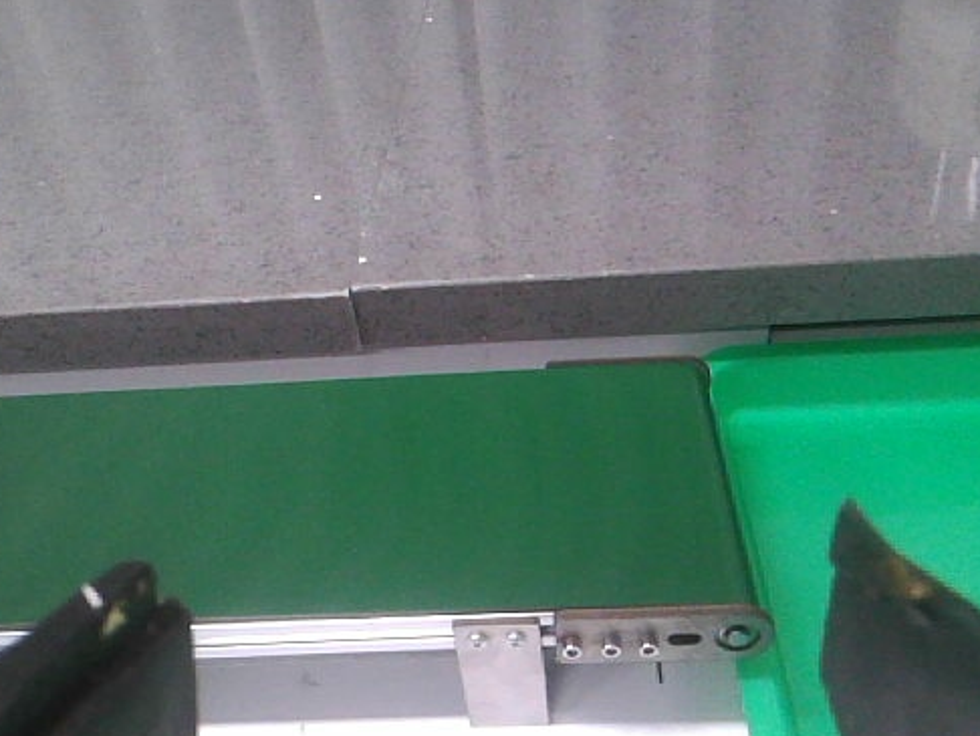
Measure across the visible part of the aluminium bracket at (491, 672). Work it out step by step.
Physical size: about 3.4 cm
Opposite edges: (461, 674), (545, 669)
Apparent size = sqrt((545 - 461)^2 + (674 - 669)^2) = 84 px
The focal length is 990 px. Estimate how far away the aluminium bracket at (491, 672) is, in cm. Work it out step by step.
Depth = focal length * physical size / apparent size = 990 * 3.4 / 84 = 40.1 cm
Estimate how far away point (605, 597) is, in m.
0.383
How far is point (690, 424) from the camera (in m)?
0.455
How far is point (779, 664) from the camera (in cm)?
43.1
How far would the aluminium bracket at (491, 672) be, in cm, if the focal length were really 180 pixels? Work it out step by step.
Depth = focal length * physical size / apparent size = 180 * 3.4 / 84 = 7.3 cm
